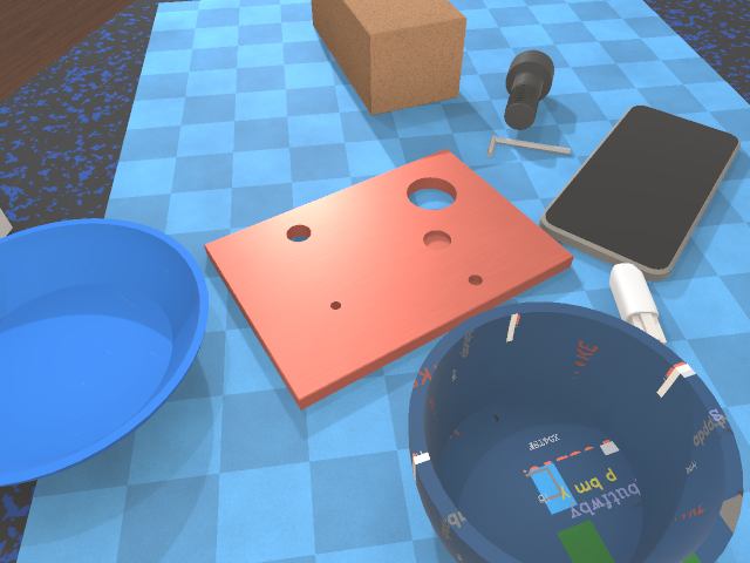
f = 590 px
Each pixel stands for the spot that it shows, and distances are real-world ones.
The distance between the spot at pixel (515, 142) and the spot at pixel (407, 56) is 9cm.
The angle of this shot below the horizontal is 48 degrees.
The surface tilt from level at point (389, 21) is 0 degrees.
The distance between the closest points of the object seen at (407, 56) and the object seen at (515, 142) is 5cm.
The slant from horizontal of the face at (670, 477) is 78 degrees.
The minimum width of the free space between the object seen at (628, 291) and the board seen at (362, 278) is 2cm.
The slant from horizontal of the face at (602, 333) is 87 degrees.
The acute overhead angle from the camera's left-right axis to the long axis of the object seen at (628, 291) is 90 degrees.
